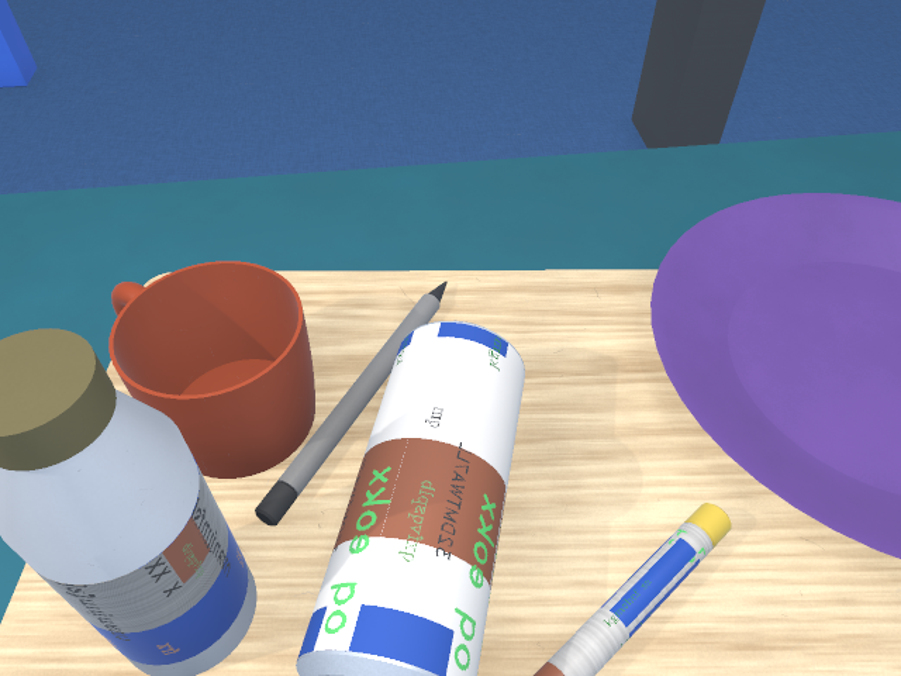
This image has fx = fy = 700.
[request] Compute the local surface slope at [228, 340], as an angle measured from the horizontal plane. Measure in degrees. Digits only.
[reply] 84
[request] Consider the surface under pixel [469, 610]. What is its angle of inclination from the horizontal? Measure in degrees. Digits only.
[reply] 56
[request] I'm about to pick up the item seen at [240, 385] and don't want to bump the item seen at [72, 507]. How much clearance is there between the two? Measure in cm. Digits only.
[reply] 2.5
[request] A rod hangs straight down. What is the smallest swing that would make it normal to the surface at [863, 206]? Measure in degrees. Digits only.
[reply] 23
